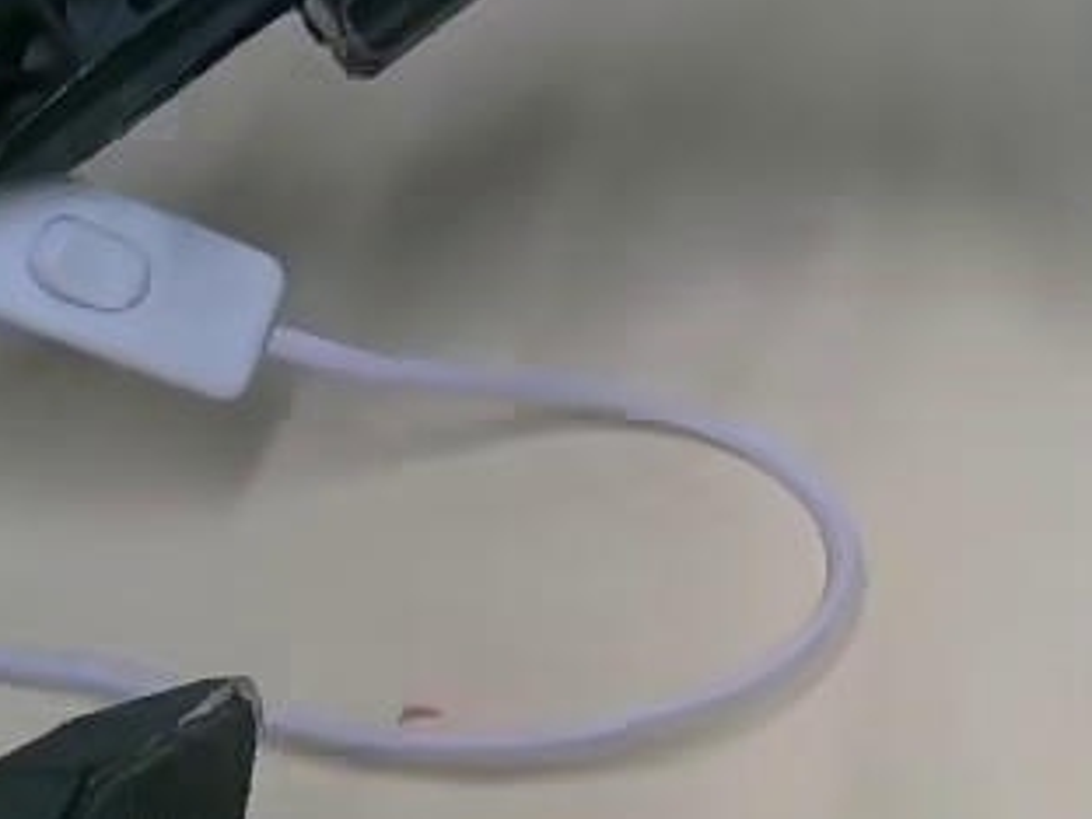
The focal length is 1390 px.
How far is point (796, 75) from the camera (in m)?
0.340
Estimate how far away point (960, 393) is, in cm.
26.3
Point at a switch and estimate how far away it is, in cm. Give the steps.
Pixel: (85, 264)
Edges: (32, 243), (145, 291)
Span in pixels = sqrt((145 - 32)^2 + (291 - 243)^2) = 123 px
Real span: about 1.9 cm
Distance = focal length * real span / span in pixels = 1390 * 1.9 / 123 = 21.5 cm
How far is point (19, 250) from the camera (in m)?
0.222
